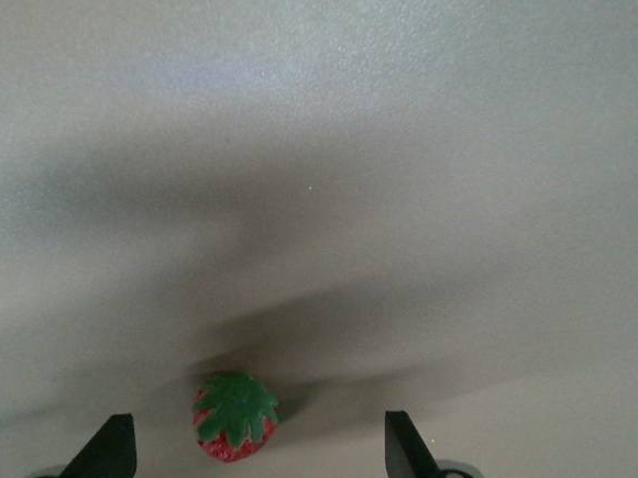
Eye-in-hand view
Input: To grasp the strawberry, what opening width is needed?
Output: 1.2 inches.
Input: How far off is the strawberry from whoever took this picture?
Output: 5.9 inches.
